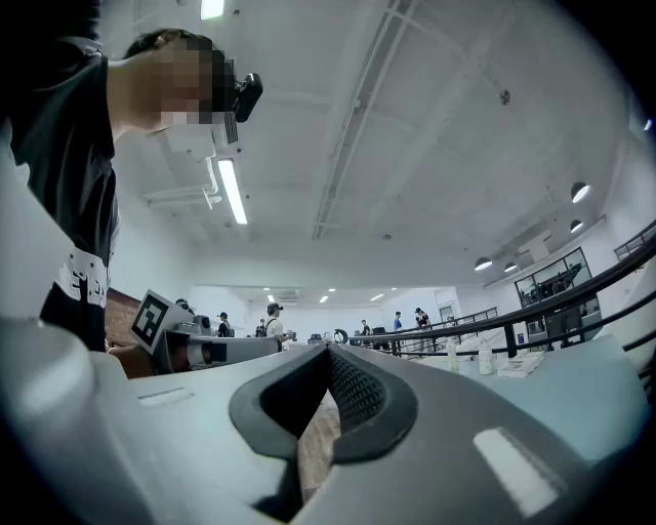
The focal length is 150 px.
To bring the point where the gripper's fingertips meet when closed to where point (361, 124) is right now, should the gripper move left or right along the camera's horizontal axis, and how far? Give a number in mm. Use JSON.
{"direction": "right", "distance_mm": 463}

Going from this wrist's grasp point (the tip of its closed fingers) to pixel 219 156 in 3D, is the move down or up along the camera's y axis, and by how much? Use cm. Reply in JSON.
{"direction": "up", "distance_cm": 171.3}

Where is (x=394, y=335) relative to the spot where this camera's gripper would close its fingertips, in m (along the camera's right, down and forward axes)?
(0.926, 0.915, 1.838)

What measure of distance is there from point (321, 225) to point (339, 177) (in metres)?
1.247

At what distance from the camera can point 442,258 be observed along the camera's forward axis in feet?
15.304

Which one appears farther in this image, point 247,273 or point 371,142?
point 247,273

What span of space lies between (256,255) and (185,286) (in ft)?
6.399

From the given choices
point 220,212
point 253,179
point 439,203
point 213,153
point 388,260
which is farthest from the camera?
point 388,260

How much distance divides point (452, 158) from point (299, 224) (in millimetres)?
3501

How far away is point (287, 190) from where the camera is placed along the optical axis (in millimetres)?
2656

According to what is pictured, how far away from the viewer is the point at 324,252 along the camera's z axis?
395.3 centimetres

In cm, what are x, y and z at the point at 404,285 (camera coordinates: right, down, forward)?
(221.9, 56.4, 419.6)

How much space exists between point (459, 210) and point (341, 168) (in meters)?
3.423

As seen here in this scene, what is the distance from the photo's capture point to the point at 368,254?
4.187 meters

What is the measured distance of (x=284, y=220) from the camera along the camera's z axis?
339.3 centimetres

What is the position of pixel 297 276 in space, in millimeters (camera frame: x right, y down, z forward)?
(-728, 248, 3686)

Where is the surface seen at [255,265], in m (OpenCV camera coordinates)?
(-1.742, -0.026, 3.532)

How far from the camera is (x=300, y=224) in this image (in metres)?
3.541

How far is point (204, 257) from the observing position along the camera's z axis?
328.1 centimetres

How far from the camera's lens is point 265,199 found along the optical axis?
277.6 centimetres

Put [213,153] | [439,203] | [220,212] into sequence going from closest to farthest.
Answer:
[213,153]
[220,212]
[439,203]

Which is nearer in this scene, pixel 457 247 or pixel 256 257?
pixel 256 257

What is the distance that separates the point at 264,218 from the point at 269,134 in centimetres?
182.1

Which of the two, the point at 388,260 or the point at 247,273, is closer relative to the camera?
the point at 247,273

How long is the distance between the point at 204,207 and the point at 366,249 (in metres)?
3.993

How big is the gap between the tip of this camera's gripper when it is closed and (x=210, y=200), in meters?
2.573

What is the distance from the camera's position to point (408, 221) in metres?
3.776
